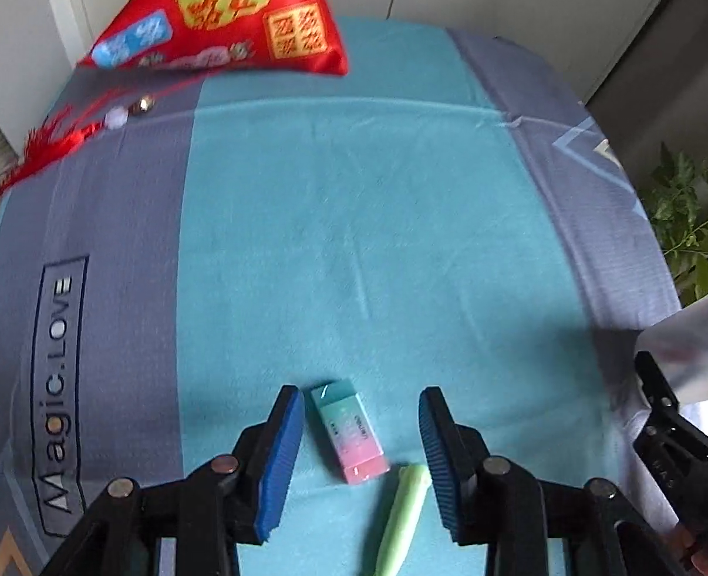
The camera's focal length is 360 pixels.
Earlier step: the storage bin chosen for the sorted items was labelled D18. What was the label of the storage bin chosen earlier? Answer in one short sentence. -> The chosen storage bin was labelled D18.
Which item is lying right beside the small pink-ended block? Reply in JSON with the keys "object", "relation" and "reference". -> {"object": "light green stick-like item", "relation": "next to", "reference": "small pink-ended block"}
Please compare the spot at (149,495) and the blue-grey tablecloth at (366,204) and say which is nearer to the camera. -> the spot at (149,495)
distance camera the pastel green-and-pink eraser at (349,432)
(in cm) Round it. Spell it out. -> fifteen centimetres
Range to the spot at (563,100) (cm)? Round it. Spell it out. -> thirty-one centimetres
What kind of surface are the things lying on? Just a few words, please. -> A cloth-covered table
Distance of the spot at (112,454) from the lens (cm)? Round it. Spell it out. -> thirteen centimetres
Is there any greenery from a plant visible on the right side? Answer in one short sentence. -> Yes, green leaves are visible at the right edge.
